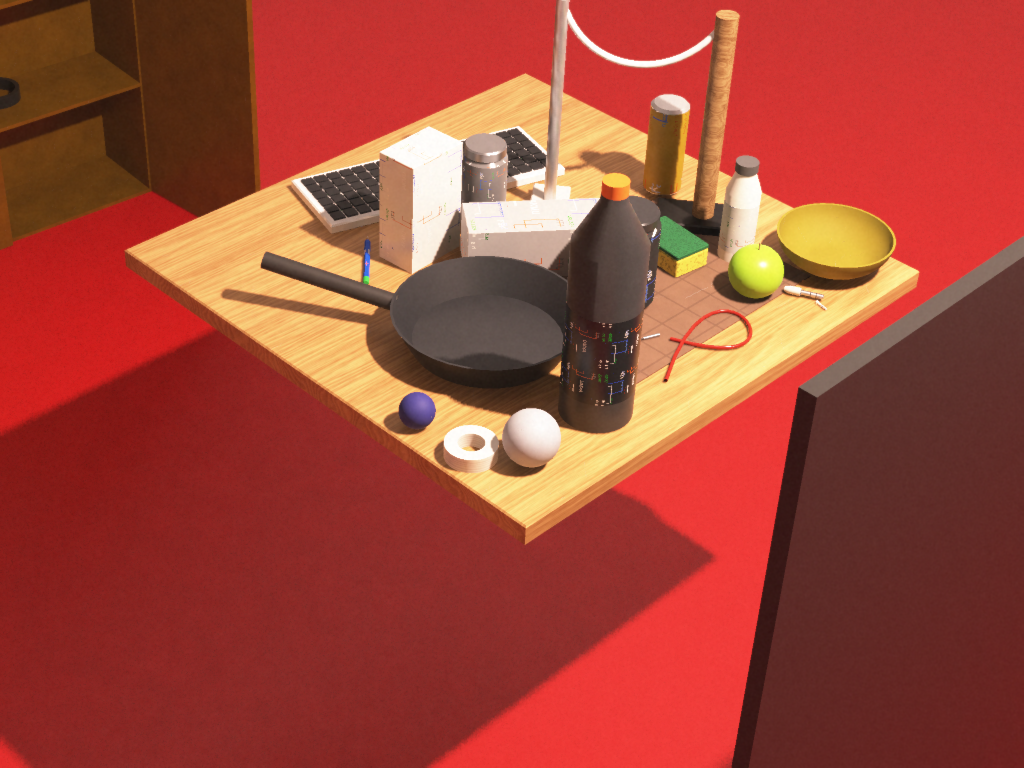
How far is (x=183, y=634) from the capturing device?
2.887m

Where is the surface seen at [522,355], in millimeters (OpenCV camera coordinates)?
(13, -34, 2193)

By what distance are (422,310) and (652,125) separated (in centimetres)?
44.4

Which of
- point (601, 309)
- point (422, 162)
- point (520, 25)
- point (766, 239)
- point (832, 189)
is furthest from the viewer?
point (520, 25)

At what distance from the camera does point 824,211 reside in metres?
2.429

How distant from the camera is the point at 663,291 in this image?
7.619 ft

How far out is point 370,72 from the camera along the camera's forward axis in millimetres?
4412

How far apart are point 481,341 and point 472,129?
53.1 centimetres

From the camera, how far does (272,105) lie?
426.0 cm

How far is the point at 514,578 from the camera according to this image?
3022mm

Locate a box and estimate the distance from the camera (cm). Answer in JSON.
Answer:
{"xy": [420, 199], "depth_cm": 227.5}

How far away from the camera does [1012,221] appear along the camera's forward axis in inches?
157.22

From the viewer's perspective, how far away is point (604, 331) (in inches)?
78.70

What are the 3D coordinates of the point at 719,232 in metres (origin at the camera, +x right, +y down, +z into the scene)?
(0.278, -0.203, 2.428)

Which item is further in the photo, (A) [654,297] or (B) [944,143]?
(B) [944,143]

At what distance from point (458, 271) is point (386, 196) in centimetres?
13.3

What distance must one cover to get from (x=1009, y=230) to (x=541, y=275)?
78.76 inches

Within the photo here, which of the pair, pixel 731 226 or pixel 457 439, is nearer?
pixel 457 439
